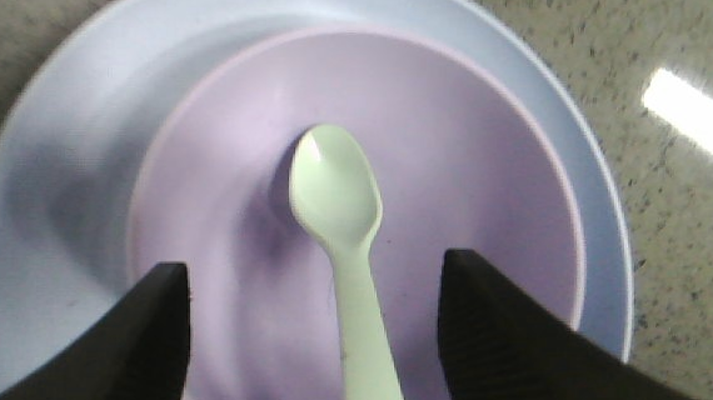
**Question:** Sideways move to line up with the spoon, please. Give it in millimetres.
**Answer:** Should be 9 mm right.

**Question:** Hey, is the lilac bowl within 80 mm of your fingertips right now? True or false?
**Answer:** False.

**Question:** would 45 mm of forward travel leave the gripper short of the spoon
True or false?
**Answer:** True.

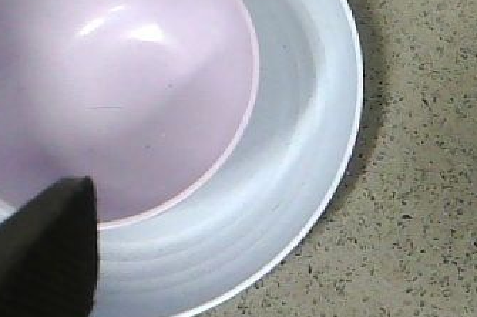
**Question:** Sideways move to line up with the bowl at (104,67), please. Give it in millimetres.
**Answer:** Should be 97 mm left.

**Question:** would 130 mm of forward travel leave the gripper short of the bowl at (104,67)
True or false?
**Answer:** True.

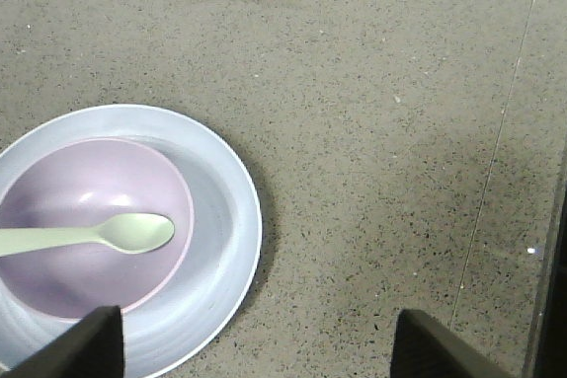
**Question:** Sideways move to line up with the bowl at (88,182), please. Give it in millimetres.
**Answer:** Should be 130 mm left.

**Question:** would 550 mm of forward travel leave the gripper short of the bowl at (88,182)
True or false?
**Answer:** False.

